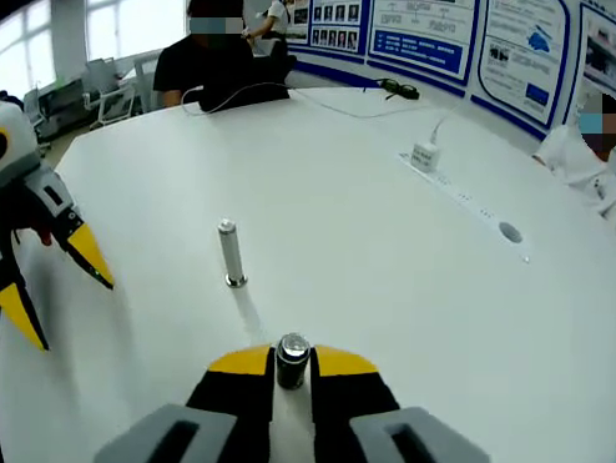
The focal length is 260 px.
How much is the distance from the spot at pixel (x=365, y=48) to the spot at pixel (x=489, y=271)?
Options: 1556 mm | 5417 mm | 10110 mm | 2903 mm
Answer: 2903 mm
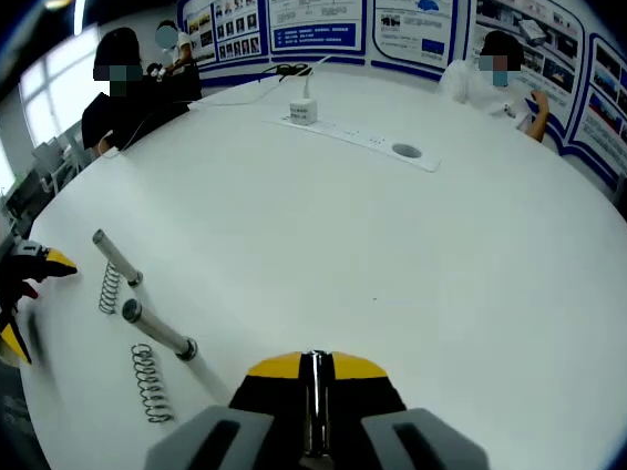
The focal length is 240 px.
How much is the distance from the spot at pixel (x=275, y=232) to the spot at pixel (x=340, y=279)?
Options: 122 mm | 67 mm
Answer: 67 mm
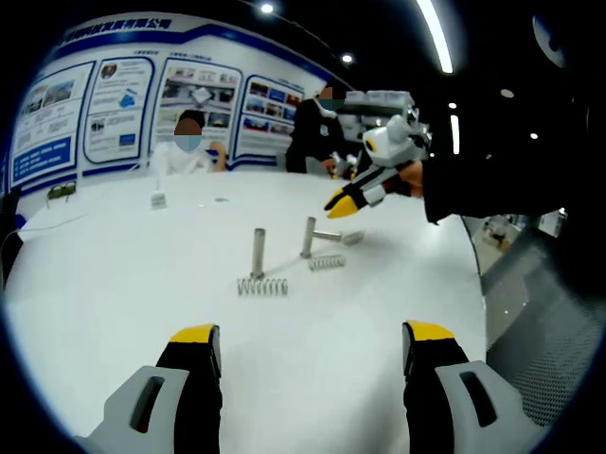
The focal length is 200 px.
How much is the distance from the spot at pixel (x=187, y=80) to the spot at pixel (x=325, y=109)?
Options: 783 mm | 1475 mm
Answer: 1475 mm
